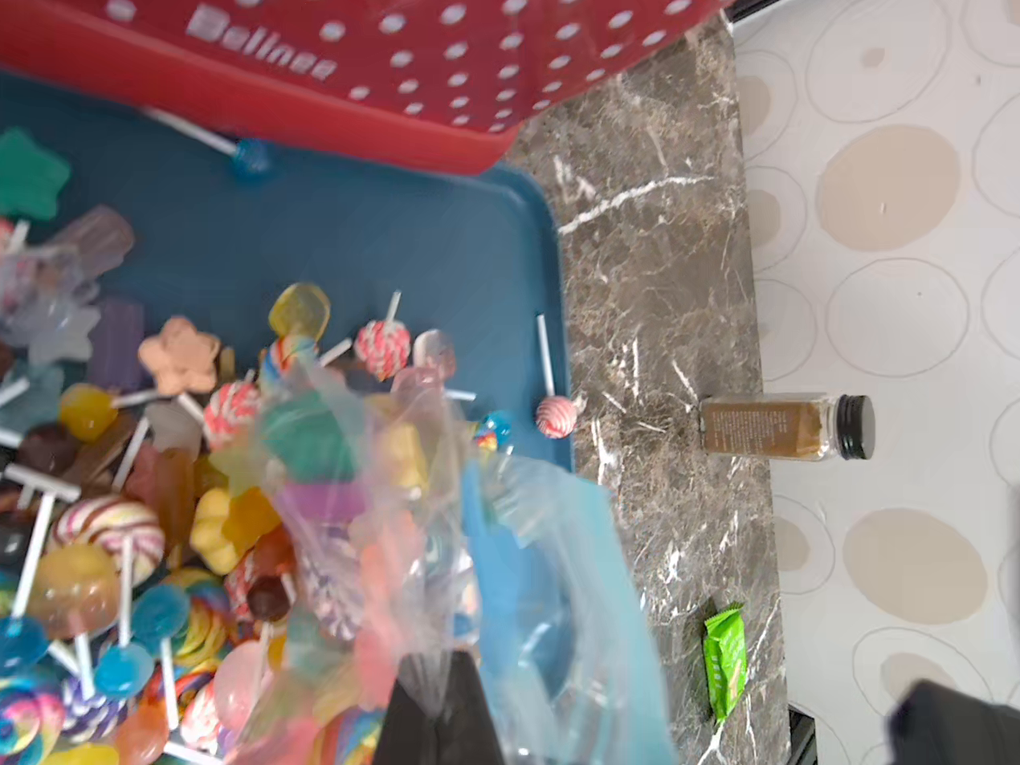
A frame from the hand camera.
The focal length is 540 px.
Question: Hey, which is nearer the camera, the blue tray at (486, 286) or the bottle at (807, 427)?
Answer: The blue tray is nearer the lens.

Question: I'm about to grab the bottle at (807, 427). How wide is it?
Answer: Probably around 0.044 metres.

